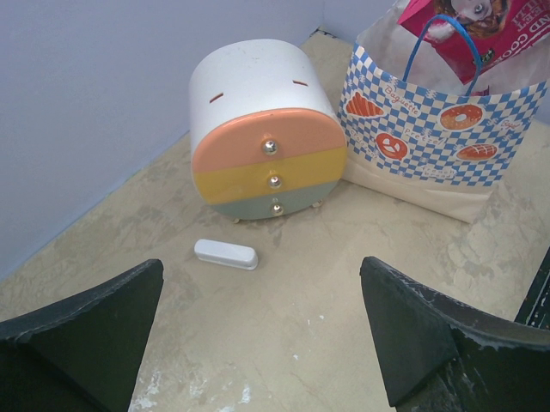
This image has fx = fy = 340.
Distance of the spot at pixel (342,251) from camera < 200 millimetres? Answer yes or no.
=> No.
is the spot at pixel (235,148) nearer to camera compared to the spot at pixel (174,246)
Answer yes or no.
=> Yes.
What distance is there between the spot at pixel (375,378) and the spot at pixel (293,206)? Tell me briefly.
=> Roughly 292 millimetres.
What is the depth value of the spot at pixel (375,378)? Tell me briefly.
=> Around 475 millimetres.
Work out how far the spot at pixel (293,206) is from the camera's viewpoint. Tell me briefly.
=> The depth is 582 millimetres.
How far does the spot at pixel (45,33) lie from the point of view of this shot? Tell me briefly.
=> 471 millimetres or so.
